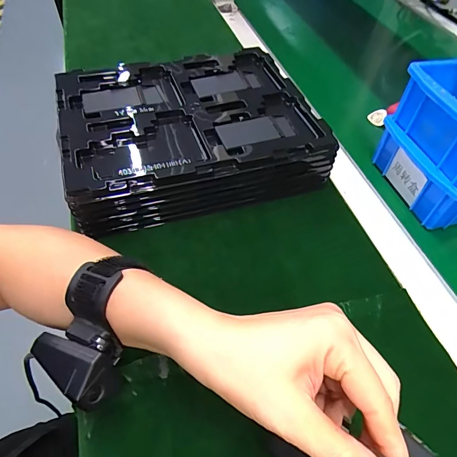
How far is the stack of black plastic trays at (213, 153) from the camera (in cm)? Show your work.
Edges: (61, 174), (336, 139)
Actual size ≈ 32.1 cm
Size in the image = √((336 - 61)² + (174 - 139)²) = 277 px
Focal length ≈ 350 px
Depth = focal length · actual size / size in the image = 350 · 32.1 / 277 = 40.6 cm
